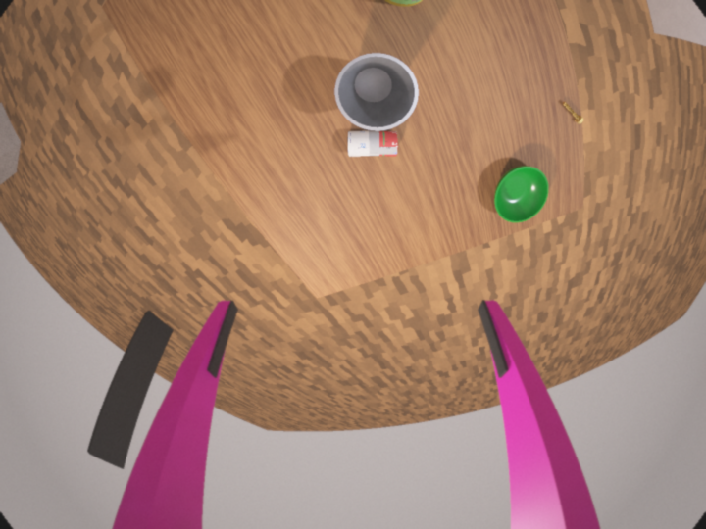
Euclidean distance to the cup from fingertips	29.4 centimetres
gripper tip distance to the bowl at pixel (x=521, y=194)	39.6 centimetres
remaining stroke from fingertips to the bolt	27.6 centimetres
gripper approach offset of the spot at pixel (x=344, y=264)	29.3 centimetres
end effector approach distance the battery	26.1 centimetres
